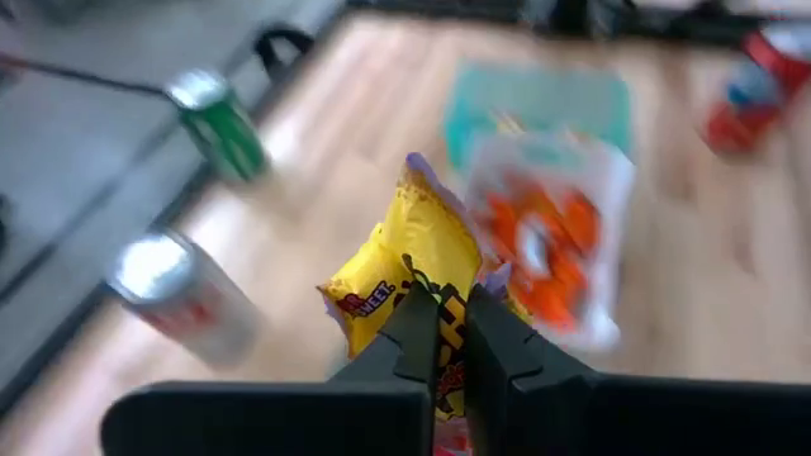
Prompt: Sorting the green can at (216, 119) and the silver soda can at (175, 289) by pixel row counted from the top, largest first, which ends up first in the list: the silver soda can at (175, 289) or the green can at (216, 119)?
Response: The silver soda can.

Prompt: In OpenGL-style texture coordinates with v = 0 at the bottom of the image, which has the greater v, the silver soda can at (175, 289) or the green can at (216, 119)?
Response: The green can.

Prompt: Suppose a depth sensor read the green can at (216, 119) as exactly as far away as the silver soda can at (175, 289), and the reading for the silver soda can at (175, 289) was accurate. Was the reading for the green can at (216, 119) too high or too low?
Response: Too low.

Prompt: Moving the green can at (216, 119) and the silver soda can at (175, 289) only sideways so that one eclipses the other as seen from the camera, which gets eclipsed, the silver soda can at (175, 289) or the green can at (216, 119)?
Response: The green can.

